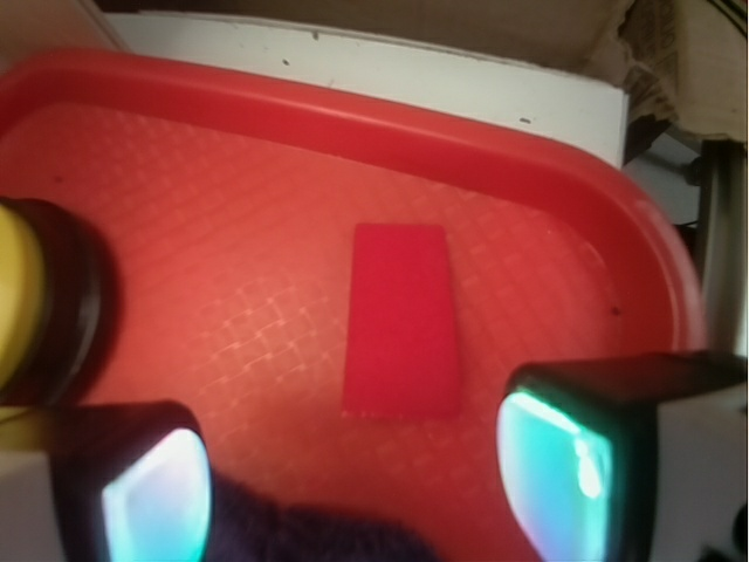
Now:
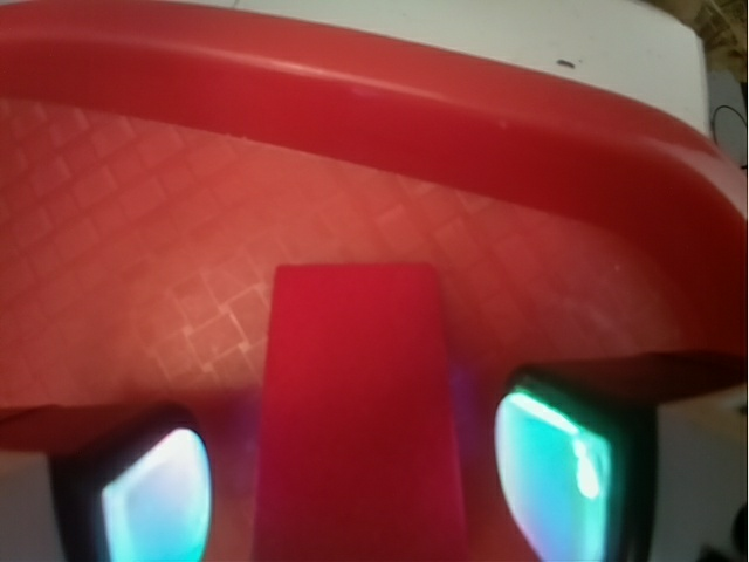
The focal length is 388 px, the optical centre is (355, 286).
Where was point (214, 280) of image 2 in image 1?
[320, 231]
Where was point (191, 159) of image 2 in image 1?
[309, 167]
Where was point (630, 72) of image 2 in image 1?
[566, 123]
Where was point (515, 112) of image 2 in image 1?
[485, 145]
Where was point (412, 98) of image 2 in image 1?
[432, 137]
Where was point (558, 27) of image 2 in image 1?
[522, 98]
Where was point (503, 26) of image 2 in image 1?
[489, 98]
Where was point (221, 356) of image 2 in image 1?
[323, 271]
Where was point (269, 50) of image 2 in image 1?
[361, 112]
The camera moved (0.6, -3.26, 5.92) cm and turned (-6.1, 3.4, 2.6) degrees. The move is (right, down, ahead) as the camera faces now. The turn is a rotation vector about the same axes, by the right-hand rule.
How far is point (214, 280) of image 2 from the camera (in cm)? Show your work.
Match in image 1: (320, 231)
Lens distortion: small
With the camera's turn undone = (320, 231) rotated by (6.1, -3.4, -2.6) degrees = (292, 190)
Parallax in y = 190 - 280 = -90 px
Pixels from centre = 190 - 286 = -96 px
Depth = (focal length * move down - pixels from centre * move ahead) / parallax = (388 * (-3.26) - (-96) * 5.92) / (-90) = (-1264.88 - (-568.32)) / (-90) = -696.56 / (-90) = 7.7 cm
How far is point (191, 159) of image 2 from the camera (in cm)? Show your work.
Match in image 1: (309, 167)
Lens distortion: small
With the camera's turn undone = (309, 167) rotated by (6.1, -3.4, -2.6) degrees = (277, 122)
Parallax in x = 277 - 191 = 86 px
Pixels from centre = 277 - 355 = -78 px
Depth = (focal length * move right - pixels from centre * move ahead) / parallax = (388 * 0.6 - (-78) * 5.92) / 86 = (232.8 - (-461.76)) / 86 = 694.56 / 86 = 8.1 cm
